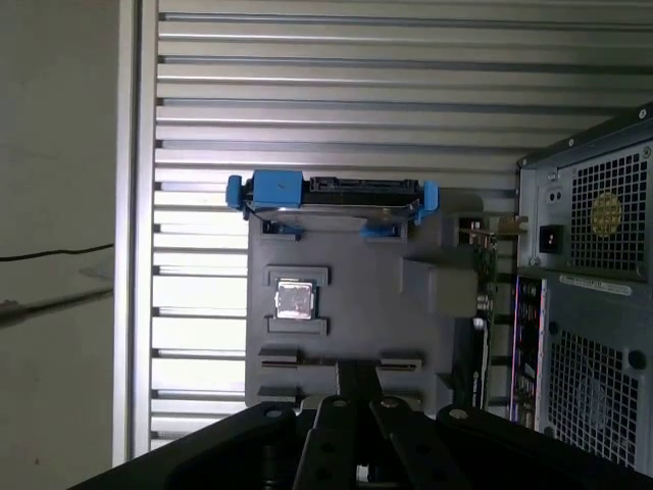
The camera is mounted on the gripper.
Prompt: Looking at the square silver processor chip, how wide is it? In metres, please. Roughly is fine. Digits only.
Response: 0.03

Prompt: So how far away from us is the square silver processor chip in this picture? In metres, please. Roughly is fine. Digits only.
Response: 0.36

